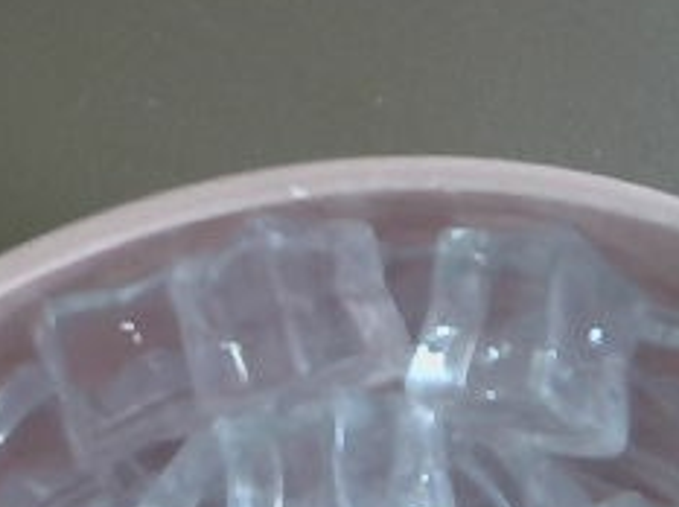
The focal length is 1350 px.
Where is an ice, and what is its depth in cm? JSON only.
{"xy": [531, 321], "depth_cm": 16.7}
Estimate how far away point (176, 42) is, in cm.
24.2
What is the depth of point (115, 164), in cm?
24.1
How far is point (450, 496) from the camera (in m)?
0.181
